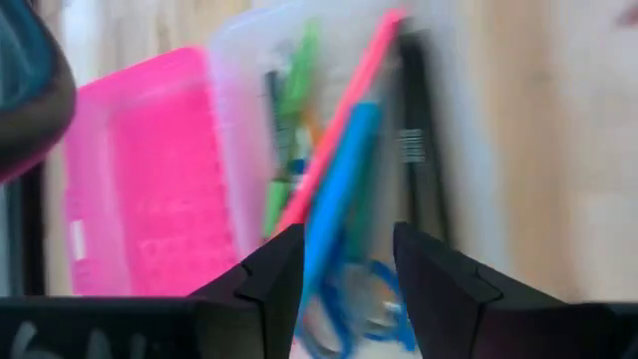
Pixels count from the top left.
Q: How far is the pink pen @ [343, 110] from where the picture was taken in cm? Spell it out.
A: Eighteen centimetres
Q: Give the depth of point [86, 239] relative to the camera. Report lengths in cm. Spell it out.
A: Twenty-three centimetres
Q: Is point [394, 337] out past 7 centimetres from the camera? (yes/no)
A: Yes
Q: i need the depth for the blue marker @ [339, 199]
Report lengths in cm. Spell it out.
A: Eighteen centimetres
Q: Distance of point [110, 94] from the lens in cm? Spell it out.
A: Twenty-three centimetres
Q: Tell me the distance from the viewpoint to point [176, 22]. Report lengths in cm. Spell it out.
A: Twenty-four centimetres
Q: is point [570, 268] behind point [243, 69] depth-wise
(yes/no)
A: No
